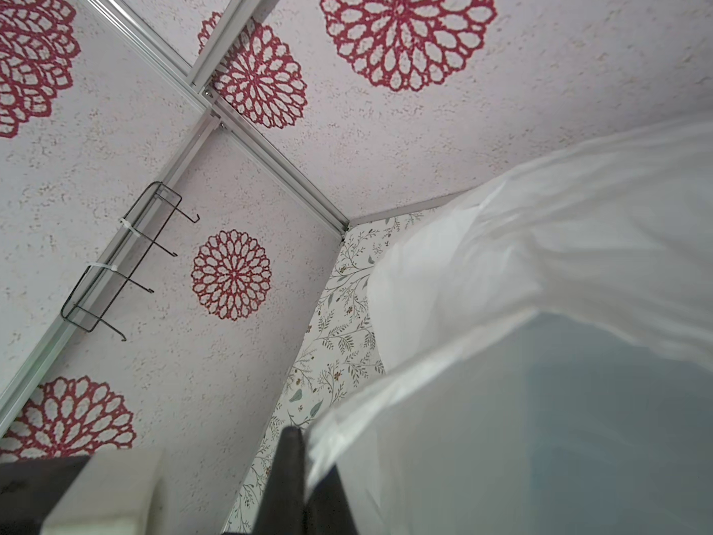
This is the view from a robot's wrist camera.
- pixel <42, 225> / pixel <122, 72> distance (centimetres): 28.2
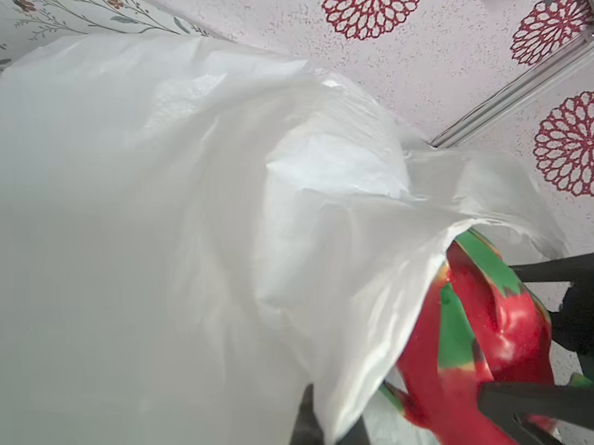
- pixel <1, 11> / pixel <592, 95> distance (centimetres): 94.0
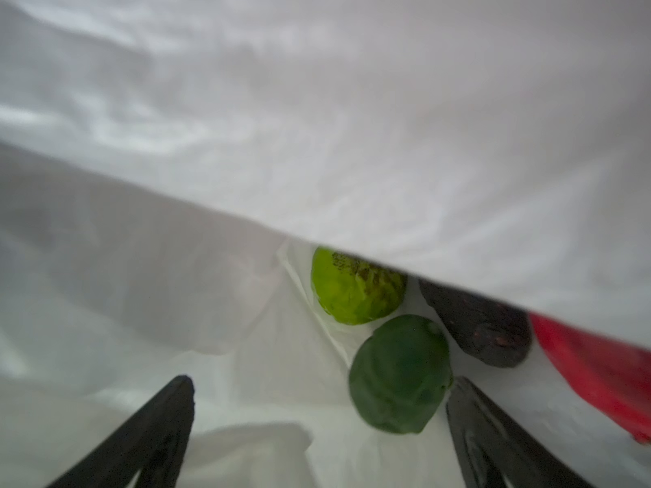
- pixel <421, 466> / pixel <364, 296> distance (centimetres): 12.5
